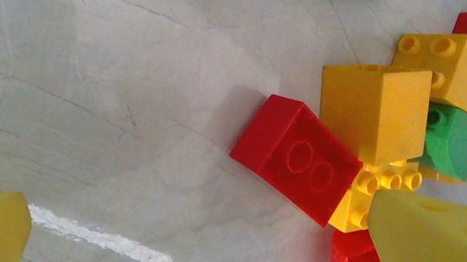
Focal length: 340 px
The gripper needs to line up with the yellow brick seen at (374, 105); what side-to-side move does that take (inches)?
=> 3 in right
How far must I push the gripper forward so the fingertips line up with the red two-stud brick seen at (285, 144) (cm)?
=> 4 cm
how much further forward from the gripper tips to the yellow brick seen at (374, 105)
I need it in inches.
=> 2 in
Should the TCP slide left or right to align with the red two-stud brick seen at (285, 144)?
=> right
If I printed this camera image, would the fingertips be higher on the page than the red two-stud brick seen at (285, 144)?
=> no
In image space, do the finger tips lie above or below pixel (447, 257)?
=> above
